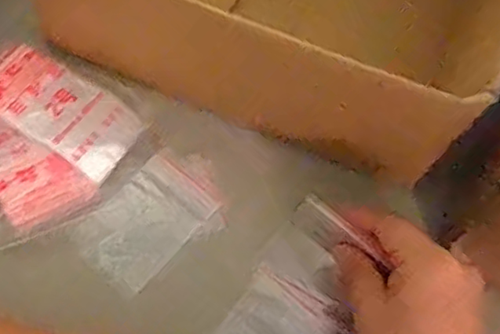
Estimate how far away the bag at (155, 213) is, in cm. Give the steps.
Edge pixels: (86, 262), (210, 161)
Actual size ≈ 11.0 cm
Size in the image = √((210 − 86)² + (262 − 161)²) = 160 px
Focal length ≈ 580 px
Depth = focal length × actual size / size in the image = 580 × 11.0 / 160 = 39.9 cm
